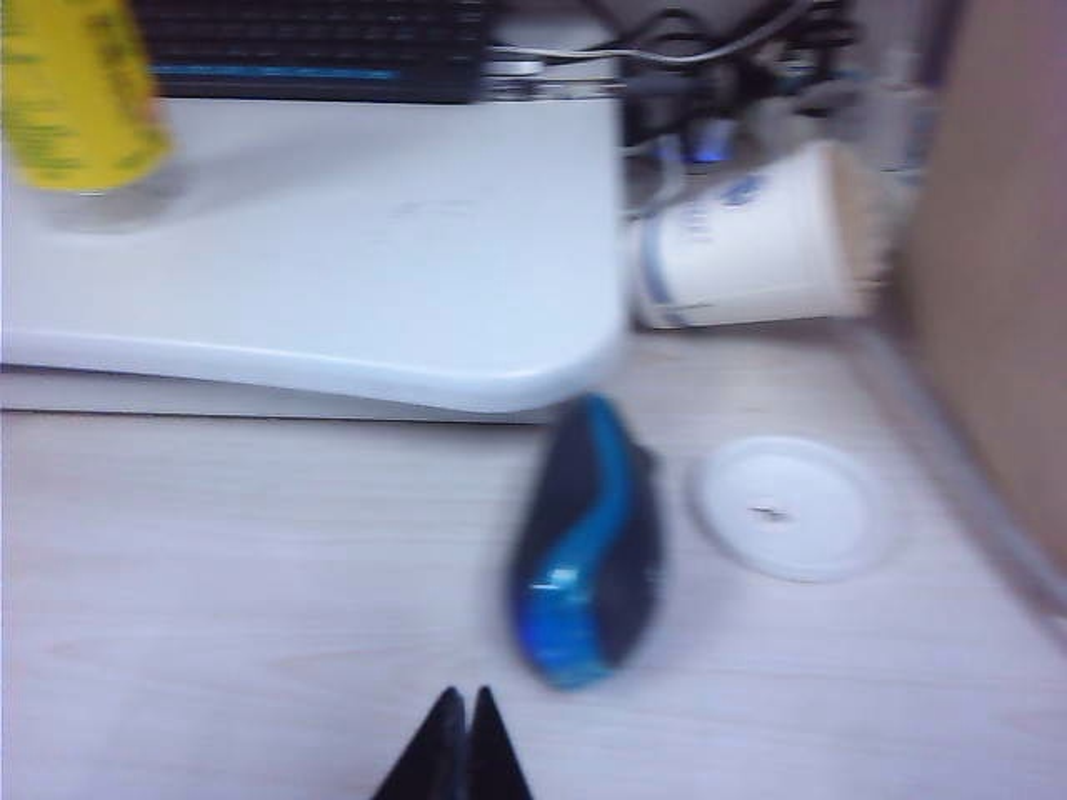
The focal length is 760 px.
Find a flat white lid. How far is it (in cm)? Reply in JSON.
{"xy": [797, 509], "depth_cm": 28.2}
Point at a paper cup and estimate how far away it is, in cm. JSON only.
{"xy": [757, 242], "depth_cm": 30.8}
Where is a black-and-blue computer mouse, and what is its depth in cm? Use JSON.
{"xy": [589, 542], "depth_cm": 20.9}
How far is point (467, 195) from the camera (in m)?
0.362
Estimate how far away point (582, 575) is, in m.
0.204
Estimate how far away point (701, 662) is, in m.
0.239
